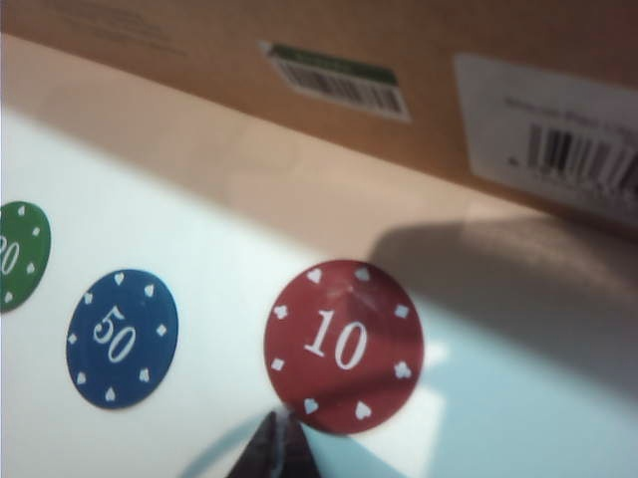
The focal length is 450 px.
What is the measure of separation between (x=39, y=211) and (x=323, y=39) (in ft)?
0.422

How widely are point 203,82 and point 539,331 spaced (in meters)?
0.103

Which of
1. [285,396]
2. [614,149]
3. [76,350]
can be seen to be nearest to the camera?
[614,149]

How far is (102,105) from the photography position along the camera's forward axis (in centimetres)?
15.6

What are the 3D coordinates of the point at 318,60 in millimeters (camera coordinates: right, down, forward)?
(-1, -31, 79)

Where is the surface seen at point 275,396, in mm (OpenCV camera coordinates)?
(-12, 39, 110)

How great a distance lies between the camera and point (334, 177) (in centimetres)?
11.8

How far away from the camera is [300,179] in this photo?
0.121 metres

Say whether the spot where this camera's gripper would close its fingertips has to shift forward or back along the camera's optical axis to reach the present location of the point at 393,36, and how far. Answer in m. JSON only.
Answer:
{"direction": "back", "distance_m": 0.034}

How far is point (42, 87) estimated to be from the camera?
0.170 metres

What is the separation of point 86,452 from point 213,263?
64 mm

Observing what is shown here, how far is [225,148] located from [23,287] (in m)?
0.083

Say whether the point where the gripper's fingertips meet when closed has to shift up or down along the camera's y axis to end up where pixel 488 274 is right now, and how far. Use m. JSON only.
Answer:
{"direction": "up", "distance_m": 0.029}

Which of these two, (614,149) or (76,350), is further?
(76,350)

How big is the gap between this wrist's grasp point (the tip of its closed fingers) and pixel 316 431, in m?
0.013

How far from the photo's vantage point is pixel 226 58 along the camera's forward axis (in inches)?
3.91

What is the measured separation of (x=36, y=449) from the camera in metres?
0.133

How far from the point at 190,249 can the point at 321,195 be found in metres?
0.041

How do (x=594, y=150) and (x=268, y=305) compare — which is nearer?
(x=594, y=150)

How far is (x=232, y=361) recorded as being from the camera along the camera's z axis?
11.6 cm

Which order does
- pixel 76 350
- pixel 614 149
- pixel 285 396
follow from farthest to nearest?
1. pixel 76 350
2. pixel 285 396
3. pixel 614 149

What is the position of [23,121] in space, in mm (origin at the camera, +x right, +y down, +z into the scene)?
(-113, -43, 170)

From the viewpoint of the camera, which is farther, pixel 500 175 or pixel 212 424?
pixel 212 424

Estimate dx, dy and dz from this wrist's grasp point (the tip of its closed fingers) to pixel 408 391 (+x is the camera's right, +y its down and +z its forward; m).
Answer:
(0.027, -0.004, 0.003)

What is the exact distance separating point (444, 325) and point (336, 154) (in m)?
0.051

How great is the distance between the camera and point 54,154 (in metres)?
0.159

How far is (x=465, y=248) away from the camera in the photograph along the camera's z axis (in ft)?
0.334
